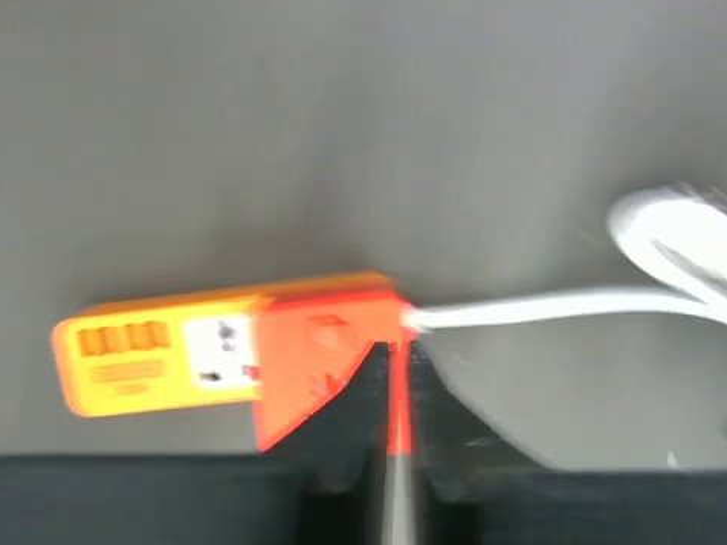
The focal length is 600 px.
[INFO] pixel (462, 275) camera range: 31.2 cm
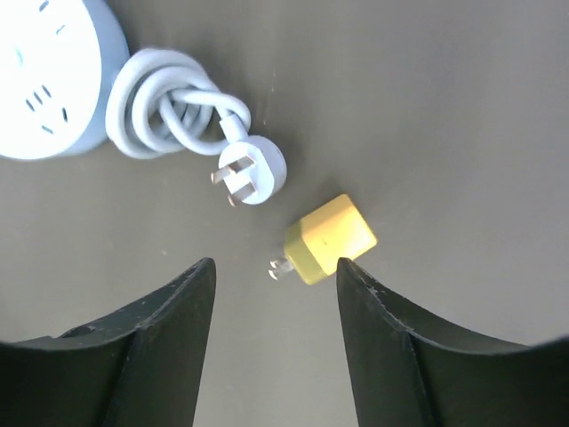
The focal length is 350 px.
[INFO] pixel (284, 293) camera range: 23.5 cm
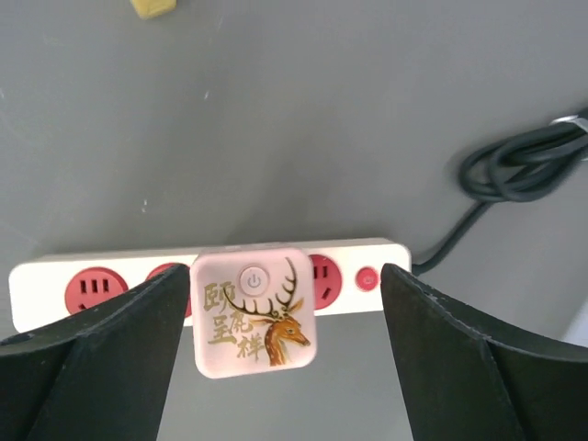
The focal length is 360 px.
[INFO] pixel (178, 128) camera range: 23.6 cm
